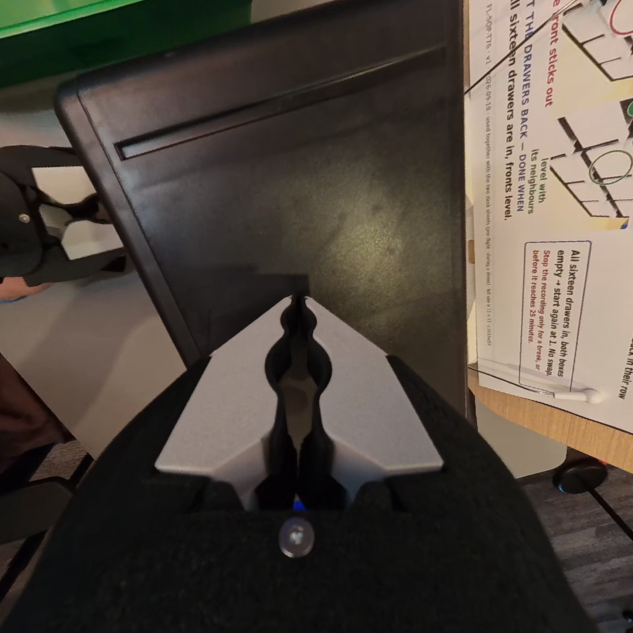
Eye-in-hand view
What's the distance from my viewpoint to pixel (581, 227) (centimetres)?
about 19.1 cm
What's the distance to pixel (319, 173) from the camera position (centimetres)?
about 13.3 cm
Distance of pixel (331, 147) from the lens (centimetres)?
about 13.0 cm
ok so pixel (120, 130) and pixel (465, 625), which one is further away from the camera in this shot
pixel (120, 130)
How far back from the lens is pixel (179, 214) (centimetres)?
about 13.1 cm
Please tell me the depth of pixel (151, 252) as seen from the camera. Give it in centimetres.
about 13.5 cm
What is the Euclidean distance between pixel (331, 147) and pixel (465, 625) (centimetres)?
about 14.6 cm
